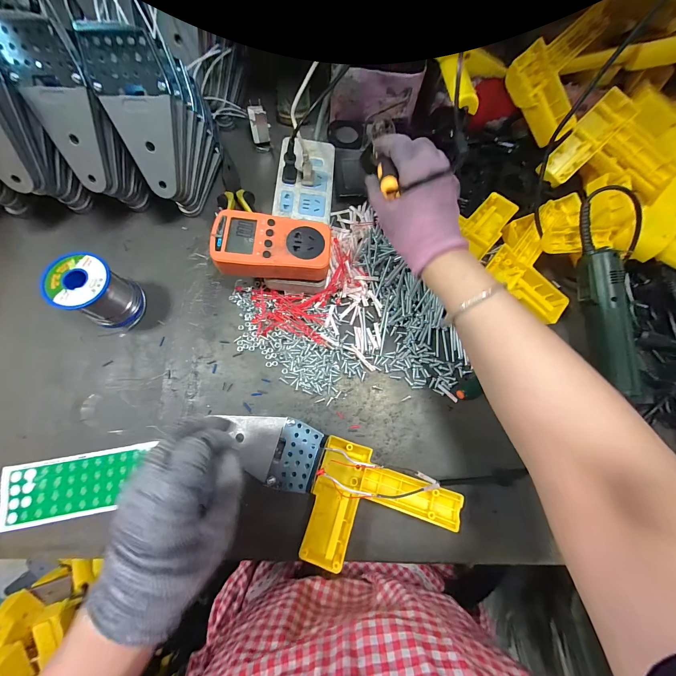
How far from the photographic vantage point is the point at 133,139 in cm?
30.3

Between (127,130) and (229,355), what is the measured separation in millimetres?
260

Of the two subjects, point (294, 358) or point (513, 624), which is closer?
point (294, 358)

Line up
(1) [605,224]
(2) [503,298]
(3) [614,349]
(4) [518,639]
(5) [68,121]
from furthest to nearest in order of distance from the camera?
(4) [518,639] > (1) [605,224] > (3) [614,349] > (5) [68,121] > (2) [503,298]

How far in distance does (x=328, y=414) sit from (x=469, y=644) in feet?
0.698

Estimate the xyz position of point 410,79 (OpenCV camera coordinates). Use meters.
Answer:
(0.101, -0.358, 0.393)

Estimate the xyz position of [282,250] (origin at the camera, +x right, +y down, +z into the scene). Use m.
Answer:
(-0.061, -0.096, 0.312)

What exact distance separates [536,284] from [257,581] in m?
0.522

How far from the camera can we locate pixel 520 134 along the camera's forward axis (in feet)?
1.482

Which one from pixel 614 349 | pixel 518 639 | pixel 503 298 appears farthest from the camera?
pixel 518 639

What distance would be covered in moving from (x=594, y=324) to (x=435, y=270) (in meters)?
0.261

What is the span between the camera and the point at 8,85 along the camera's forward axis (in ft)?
0.928

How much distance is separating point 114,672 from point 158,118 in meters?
0.458

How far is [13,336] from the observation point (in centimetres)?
33.3

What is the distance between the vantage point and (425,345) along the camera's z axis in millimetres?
367

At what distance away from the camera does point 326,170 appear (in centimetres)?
40.0

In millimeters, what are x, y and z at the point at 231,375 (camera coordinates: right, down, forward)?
(-129, 45, 343)

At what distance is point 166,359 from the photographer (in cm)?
34.6

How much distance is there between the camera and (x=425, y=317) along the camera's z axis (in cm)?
37.1

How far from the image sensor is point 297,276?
335 mm

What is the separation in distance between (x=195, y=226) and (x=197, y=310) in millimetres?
125

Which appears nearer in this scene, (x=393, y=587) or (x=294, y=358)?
(x=393, y=587)

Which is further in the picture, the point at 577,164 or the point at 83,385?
the point at 577,164
